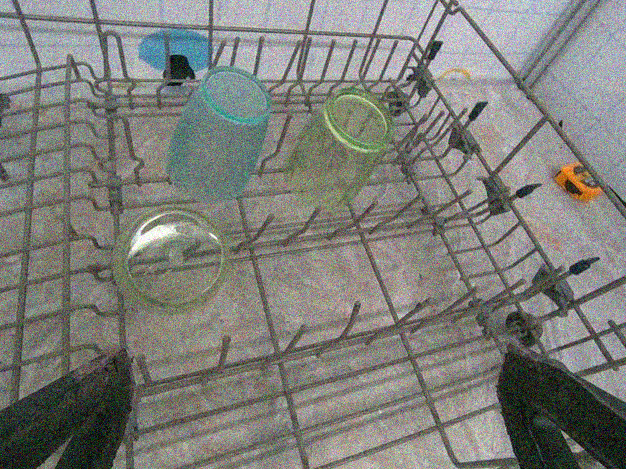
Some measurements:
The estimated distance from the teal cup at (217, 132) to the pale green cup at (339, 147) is 0.10 metres.
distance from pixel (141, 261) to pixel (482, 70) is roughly 0.71 metres
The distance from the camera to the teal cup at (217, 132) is 0.28 metres.
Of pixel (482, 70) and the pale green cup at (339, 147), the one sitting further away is pixel (482, 70).
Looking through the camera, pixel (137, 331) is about 0.31 metres away.
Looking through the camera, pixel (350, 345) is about 0.31 metres away.
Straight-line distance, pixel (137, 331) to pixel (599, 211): 0.61 metres.
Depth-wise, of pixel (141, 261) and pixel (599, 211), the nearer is pixel (141, 261).
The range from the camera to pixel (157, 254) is 0.20 metres.
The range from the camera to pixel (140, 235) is 0.20 metres.
